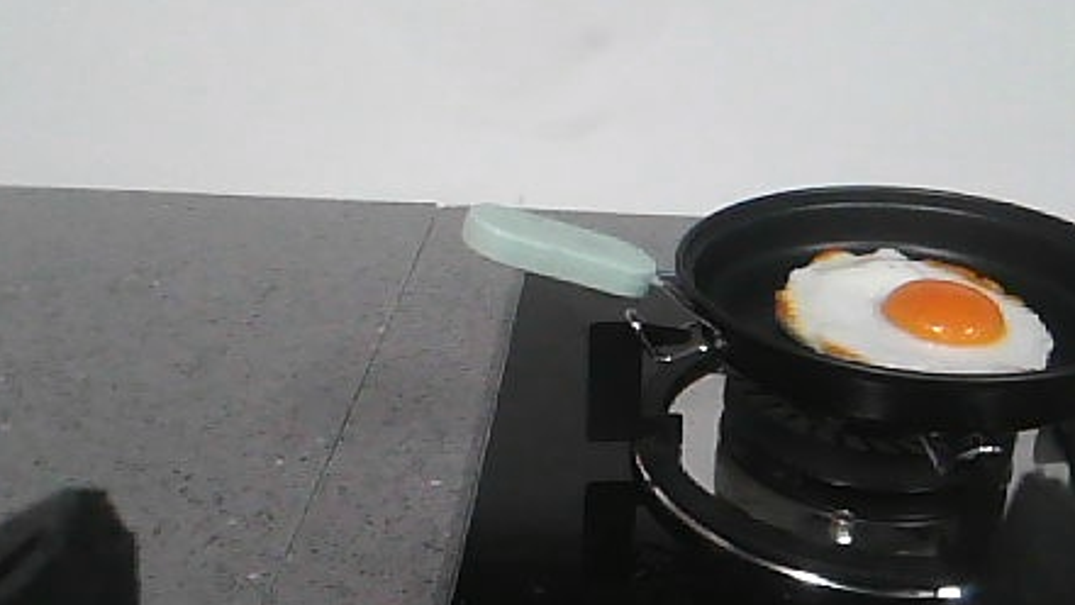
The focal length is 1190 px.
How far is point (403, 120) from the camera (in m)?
0.703
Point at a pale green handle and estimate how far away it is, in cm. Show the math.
Position in the image: (549, 247)
Opposite edges: (463, 222), (657, 280)
Apparent span = √((657 − 463)² + (280 − 222)²) = 202 px
True span ≈ 6.5 cm
Distance = focal length × true span ÷ apparent span = 1190 × 6.5 ÷ 202 = 38.3 cm
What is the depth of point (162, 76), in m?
0.694
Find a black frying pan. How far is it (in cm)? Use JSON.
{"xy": [920, 303], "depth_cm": 42.5}
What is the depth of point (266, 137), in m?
0.709
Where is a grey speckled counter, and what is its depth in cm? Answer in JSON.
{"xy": [110, 425], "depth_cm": 48.8}
